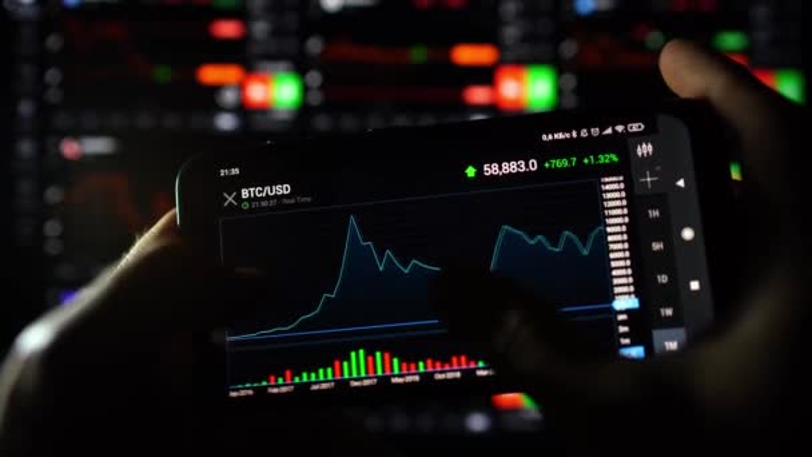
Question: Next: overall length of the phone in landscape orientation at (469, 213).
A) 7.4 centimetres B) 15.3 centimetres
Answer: B)

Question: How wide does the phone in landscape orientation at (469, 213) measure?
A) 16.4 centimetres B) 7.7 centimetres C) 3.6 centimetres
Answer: B)

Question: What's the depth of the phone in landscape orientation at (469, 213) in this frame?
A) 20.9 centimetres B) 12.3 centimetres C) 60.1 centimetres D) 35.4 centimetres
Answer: D)

